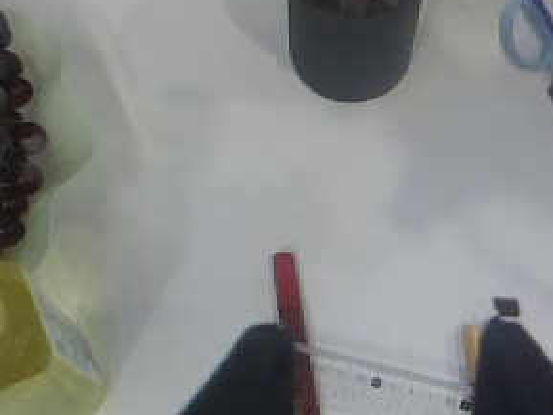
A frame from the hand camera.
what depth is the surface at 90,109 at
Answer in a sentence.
Seen from the camera, the surface at 90,109 lies at a depth of 0.60 metres.
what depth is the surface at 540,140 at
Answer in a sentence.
Seen from the camera, the surface at 540,140 lies at a depth of 0.58 metres.
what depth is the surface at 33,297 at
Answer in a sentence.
Seen from the camera, the surface at 33,297 lies at a depth of 0.43 metres.
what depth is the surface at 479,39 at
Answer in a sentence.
Seen from the camera, the surface at 479,39 lies at a depth of 0.61 metres.
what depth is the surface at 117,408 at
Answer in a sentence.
Seen from the camera, the surface at 117,408 lies at a depth of 0.54 metres.
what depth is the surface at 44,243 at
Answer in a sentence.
Seen from the camera, the surface at 44,243 lies at a depth of 0.53 metres.
